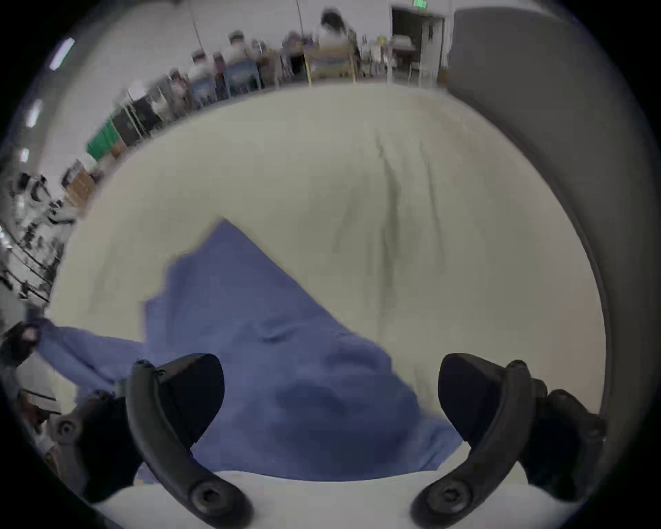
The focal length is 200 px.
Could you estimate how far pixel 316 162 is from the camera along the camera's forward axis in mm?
262

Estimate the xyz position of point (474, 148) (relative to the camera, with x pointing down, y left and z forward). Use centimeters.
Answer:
(-23.1, -28.6, 27.3)

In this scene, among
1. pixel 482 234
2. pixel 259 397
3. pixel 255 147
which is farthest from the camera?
pixel 255 147

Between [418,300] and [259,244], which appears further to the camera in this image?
[259,244]

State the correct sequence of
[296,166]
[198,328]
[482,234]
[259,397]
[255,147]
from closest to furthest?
[259,397]
[198,328]
[482,234]
[296,166]
[255,147]

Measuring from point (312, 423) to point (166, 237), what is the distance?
297 millimetres

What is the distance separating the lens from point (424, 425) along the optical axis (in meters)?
0.110

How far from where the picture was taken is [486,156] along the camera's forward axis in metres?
0.261

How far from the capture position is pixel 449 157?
0.839 feet

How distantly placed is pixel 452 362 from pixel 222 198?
308 millimetres

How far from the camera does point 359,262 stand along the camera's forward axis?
18.0 cm

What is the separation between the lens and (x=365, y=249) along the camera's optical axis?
0.187 meters

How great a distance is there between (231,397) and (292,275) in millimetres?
123

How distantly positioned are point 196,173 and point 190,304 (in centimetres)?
27.5

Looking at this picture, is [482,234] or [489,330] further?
[482,234]

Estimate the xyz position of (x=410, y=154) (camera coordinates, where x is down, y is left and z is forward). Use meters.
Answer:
(-0.172, -0.125, 0.259)

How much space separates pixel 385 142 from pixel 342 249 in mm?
227

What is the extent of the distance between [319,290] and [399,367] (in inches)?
3.67

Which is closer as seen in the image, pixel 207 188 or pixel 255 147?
pixel 207 188

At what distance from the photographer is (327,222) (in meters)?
0.206

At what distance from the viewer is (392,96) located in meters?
0.416

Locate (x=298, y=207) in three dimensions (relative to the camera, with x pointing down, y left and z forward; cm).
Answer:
(-6.7, 3.7, 22.0)

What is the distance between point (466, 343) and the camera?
0.137 m
